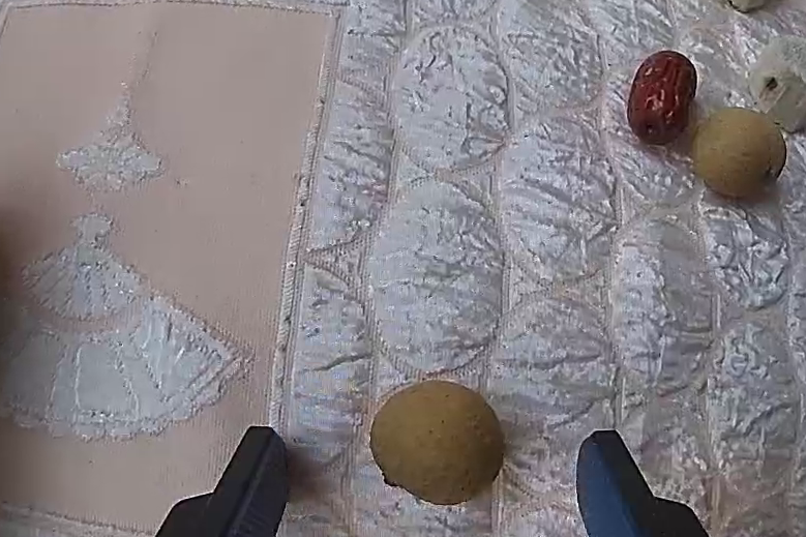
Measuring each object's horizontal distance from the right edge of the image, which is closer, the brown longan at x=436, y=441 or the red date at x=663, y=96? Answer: the red date
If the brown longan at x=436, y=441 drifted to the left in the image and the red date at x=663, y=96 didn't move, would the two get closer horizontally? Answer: no
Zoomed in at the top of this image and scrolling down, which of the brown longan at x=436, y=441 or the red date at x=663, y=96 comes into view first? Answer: the red date
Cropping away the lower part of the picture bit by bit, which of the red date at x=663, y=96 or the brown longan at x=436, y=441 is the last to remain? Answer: the red date
